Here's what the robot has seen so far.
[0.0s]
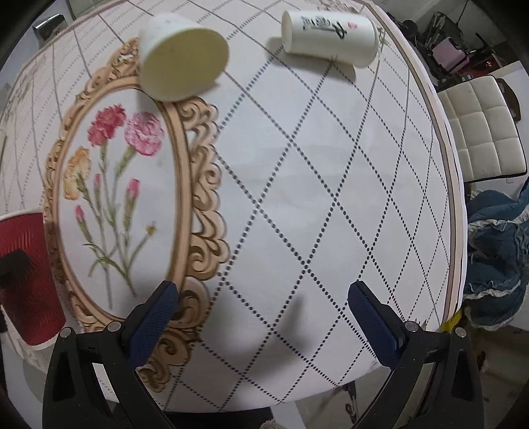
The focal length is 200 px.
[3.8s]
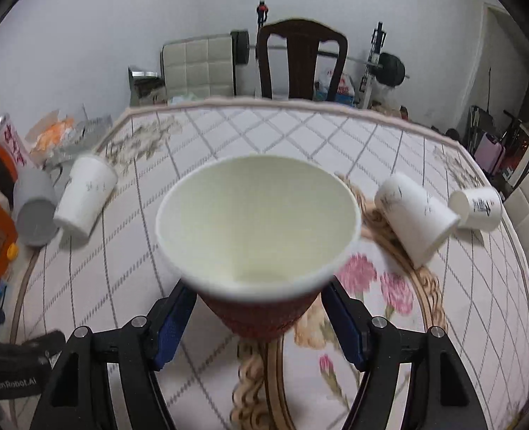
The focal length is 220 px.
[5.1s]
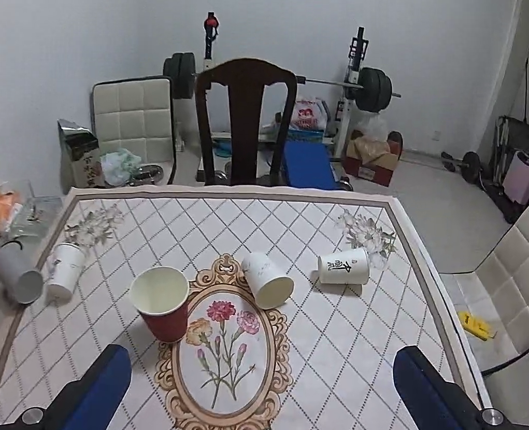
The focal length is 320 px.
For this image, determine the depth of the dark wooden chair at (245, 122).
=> It's about 1334mm away.
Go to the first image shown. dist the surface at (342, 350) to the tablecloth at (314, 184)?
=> Roughly 171mm.
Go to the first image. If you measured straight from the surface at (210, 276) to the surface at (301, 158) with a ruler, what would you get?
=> My estimate is 122mm.
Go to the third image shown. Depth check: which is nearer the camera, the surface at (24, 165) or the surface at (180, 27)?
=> The nearer one is the surface at (24, 165).
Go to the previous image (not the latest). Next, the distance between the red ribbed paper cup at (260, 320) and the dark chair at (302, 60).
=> They're about 1061mm apart.
